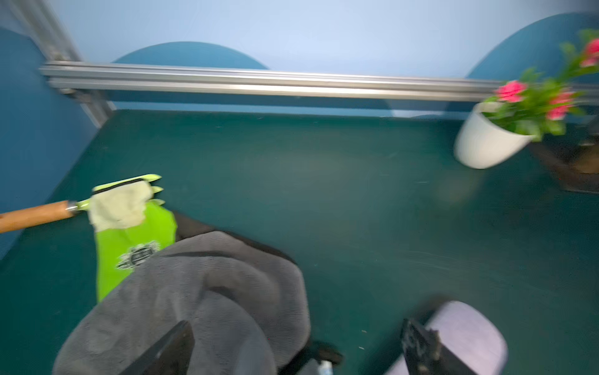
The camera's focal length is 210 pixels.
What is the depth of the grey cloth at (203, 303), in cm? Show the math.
Actual span ≈ 20.3 cm
Edge pixels: (99, 303), (306, 303)
Apparent span = 306 − 99 = 207 px
Depth = focal length × actual span ÷ apparent span = 210 × 20.3 ÷ 207 = 20.6 cm
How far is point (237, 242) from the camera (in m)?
0.247
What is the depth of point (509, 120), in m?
0.330
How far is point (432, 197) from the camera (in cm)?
34.1
